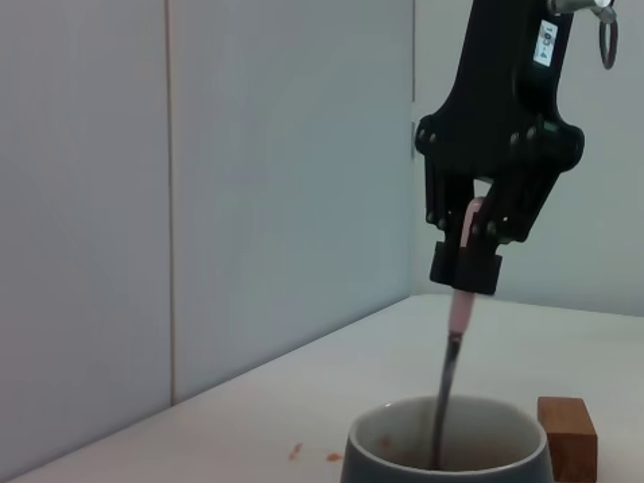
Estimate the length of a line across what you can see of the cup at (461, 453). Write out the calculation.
Physical size ≈ 7.9 cm
Edges: (345, 453), (549, 453)
Size in pixels = 549 - 345 = 204 px
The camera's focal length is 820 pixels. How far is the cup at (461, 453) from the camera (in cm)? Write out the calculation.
Distance = focal length × physical size / size in pixels = 820 × 7.9 / 204 = 31.8 cm
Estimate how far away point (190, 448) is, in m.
0.53
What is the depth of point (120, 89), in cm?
55.0
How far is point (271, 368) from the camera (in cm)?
69.4
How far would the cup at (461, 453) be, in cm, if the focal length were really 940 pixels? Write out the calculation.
Distance = focal length × physical size / size in pixels = 940 × 7.9 / 204 = 36.4 cm
